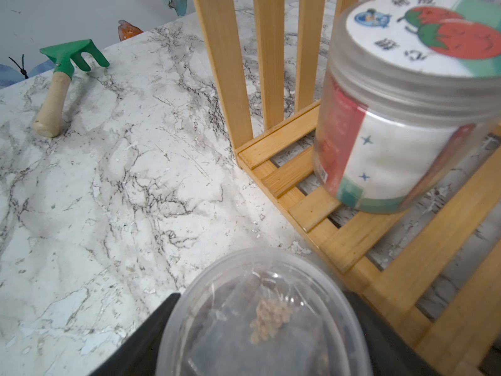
Q1. What forward advance puts the fingertips level with the jar seen at x=434, y=65?
A1. 2.4 cm

Q2. Looking through the wrist camera, do I go up or down to face the jar seen at x=434, y=65 head-on?
A2. up

Q3. What lateral offset do the fingertips have to make up to be aligned with the jar seen at x=434, y=65?
A3. 6.3 cm right

